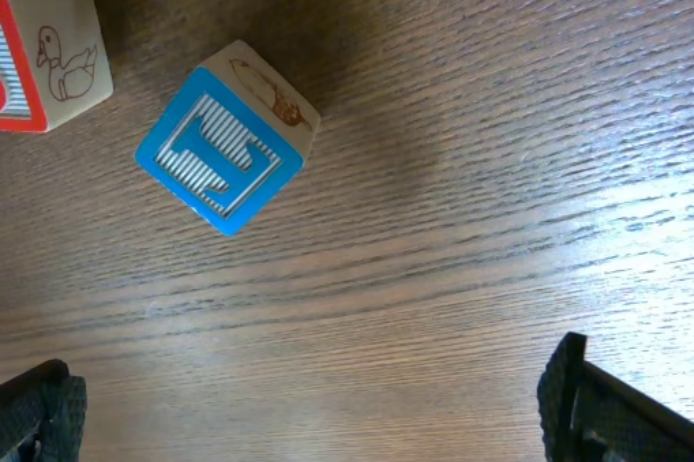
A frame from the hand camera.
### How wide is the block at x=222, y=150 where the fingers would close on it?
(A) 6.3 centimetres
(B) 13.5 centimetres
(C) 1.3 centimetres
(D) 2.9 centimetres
(D)

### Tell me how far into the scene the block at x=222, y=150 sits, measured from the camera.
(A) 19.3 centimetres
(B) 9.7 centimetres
(B)

